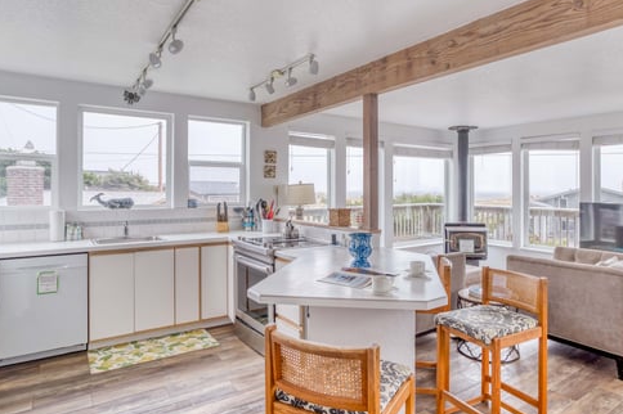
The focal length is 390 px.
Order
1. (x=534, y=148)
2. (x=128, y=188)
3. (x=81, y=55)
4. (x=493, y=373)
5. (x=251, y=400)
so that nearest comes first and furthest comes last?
(x=493, y=373) < (x=251, y=400) < (x=81, y=55) < (x=128, y=188) < (x=534, y=148)

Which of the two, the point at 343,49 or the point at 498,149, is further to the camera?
the point at 498,149

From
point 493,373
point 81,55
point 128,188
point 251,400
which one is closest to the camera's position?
point 493,373

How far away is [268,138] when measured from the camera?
486 cm

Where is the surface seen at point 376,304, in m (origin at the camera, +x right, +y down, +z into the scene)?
(0.28, 0.41, 1.64)

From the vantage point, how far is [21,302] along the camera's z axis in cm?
323

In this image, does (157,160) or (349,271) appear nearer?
(349,271)

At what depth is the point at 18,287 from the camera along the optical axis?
3.20 metres

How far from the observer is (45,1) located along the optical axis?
2.23m

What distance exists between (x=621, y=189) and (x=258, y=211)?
4.73 metres

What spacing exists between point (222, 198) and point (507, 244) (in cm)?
459

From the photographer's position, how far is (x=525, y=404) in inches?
97.6

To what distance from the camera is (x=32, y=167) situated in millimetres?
3799

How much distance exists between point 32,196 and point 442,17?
3843 millimetres

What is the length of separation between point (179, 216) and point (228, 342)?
1543 millimetres

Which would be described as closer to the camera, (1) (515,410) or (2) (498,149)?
(1) (515,410)

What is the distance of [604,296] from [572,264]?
312mm

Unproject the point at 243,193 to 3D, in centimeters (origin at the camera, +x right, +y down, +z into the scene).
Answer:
(-81, -17, 480)

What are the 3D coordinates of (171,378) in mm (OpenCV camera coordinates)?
(-1022, 1266, 3000)

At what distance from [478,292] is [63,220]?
3778mm

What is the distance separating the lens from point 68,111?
387 centimetres

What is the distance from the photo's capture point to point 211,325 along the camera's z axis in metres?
4.06

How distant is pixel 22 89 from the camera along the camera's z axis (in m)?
3.66
